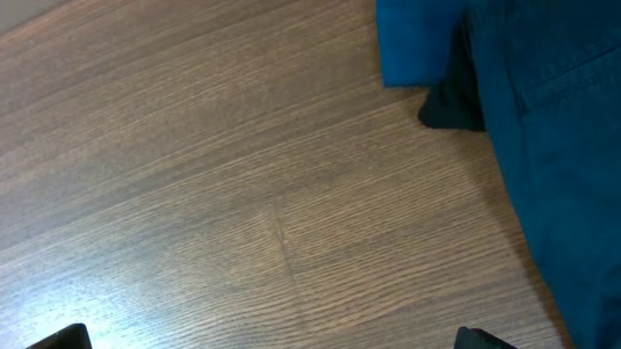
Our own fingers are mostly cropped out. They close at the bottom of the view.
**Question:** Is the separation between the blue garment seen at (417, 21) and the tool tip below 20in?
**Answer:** Yes

